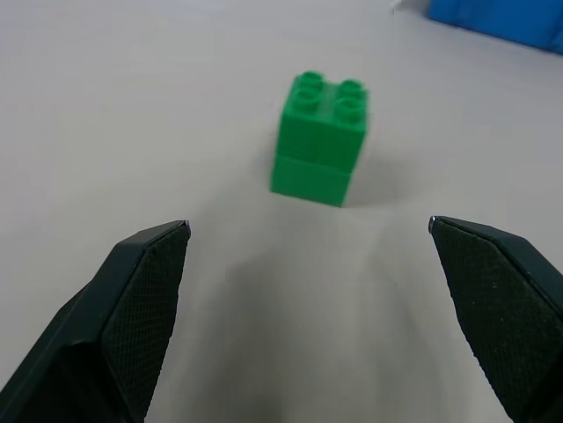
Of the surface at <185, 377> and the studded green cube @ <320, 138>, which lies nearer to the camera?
the surface at <185, 377>
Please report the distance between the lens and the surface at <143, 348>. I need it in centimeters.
6.8 centimeters
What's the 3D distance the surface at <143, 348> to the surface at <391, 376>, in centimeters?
6.8 centimeters
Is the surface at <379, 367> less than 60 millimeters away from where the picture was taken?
no
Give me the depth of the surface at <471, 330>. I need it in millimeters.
80 millimeters
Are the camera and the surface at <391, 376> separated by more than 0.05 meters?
yes
